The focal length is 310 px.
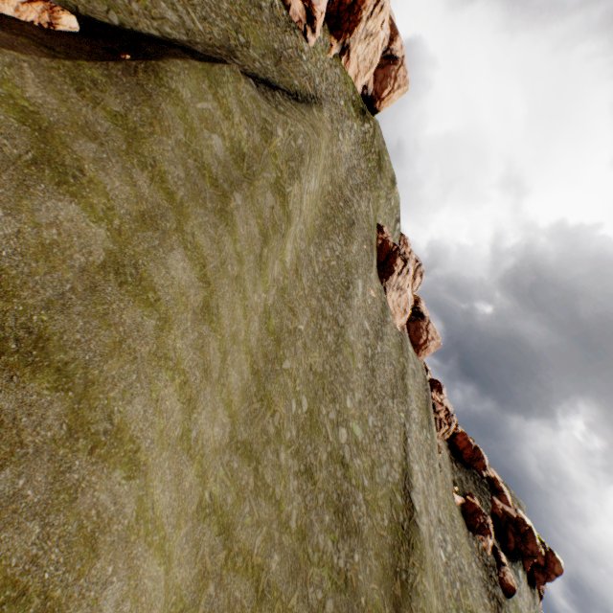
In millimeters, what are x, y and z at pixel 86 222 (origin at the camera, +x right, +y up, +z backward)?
(-6292, 2399, -8773)

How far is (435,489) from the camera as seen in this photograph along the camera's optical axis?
4100cm

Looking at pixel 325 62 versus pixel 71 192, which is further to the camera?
pixel 325 62

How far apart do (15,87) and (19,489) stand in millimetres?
10269

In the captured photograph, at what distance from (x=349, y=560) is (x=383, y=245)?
42.3m

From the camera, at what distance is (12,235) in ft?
24.1

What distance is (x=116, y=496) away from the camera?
7.78 metres

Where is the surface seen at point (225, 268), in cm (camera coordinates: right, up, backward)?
(-382, 178, -1445)

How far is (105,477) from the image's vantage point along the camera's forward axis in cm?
768

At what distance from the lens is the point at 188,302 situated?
11875 millimetres

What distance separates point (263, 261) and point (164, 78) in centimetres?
963

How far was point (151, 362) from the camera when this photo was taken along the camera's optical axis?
31.9 ft

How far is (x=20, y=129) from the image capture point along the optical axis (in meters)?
8.07

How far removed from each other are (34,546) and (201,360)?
22.2 feet

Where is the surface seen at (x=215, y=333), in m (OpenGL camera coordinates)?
(-3.97, -1.18, -13.29)

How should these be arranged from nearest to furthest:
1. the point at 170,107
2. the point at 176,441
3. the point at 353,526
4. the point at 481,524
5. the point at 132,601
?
the point at 132,601 < the point at 176,441 < the point at 170,107 < the point at 353,526 < the point at 481,524

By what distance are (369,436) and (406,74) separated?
63481 millimetres

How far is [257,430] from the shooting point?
17016mm

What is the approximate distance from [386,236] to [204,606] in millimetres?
50756

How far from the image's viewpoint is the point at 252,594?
547 inches

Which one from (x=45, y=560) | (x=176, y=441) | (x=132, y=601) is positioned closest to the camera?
(x=45, y=560)

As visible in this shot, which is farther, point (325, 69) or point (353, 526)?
point (325, 69)

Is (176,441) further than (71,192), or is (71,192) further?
(176,441)
